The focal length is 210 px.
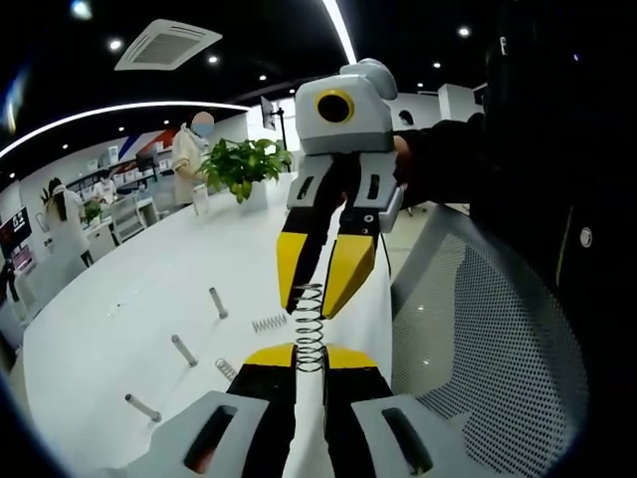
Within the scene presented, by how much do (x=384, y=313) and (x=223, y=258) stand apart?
0.410 metres

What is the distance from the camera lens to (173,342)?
0.205 metres

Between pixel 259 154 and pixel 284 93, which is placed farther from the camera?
pixel 284 93

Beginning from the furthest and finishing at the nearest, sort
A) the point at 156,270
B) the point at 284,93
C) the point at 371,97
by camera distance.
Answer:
the point at 284,93, the point at 156,270, the point at 371,97

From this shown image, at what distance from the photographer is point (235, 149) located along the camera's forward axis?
2.373 ft

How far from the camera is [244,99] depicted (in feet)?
13.848

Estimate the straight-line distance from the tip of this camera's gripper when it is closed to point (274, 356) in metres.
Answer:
0.035

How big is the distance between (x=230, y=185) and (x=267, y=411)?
812mm

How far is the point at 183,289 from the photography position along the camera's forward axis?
0.399 metres

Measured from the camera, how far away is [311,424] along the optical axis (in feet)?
0.533

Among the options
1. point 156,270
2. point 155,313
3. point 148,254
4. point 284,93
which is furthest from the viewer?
point 284,93

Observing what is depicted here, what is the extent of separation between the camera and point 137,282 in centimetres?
43.3

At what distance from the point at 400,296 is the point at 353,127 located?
28.4 centimetres

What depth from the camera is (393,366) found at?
233mm

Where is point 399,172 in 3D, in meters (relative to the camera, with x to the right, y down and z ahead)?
(0.064, -0.056, 0.140)

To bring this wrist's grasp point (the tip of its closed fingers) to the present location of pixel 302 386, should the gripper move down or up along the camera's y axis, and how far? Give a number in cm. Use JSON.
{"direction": "down", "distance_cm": 10.3}

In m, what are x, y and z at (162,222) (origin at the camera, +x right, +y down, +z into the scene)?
(-0.857, -0.147, 0.979)

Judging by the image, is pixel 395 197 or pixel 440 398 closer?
pixel 395 197

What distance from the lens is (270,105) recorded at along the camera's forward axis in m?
1.877

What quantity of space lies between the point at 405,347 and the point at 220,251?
508 millimetres

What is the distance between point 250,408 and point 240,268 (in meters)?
0.436

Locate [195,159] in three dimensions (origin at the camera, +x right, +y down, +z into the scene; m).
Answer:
(-0.895, -0.677, 1.333)

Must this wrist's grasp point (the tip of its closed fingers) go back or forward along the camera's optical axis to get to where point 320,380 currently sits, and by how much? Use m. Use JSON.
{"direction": "forward", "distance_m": 0.098}

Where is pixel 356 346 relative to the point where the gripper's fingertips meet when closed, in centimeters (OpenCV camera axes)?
(5.5, 7.1, 13.8)

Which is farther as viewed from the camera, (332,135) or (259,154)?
(259,154)

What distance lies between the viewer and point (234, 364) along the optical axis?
0.237 meters

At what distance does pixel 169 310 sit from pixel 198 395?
215 millimetres
